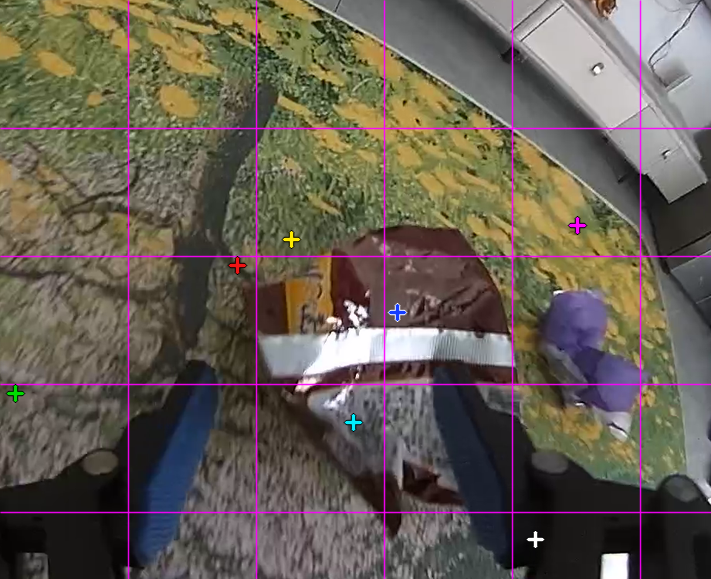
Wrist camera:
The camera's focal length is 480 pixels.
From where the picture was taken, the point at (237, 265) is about 15cm away.
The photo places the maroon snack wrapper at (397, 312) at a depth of 13cm.
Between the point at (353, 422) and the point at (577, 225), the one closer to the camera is the point at (353, 422).
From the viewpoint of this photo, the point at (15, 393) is 9cm away.
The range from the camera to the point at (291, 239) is 16cm.
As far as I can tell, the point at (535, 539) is 7cm from the camera.
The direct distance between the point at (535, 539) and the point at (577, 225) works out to 28cm.
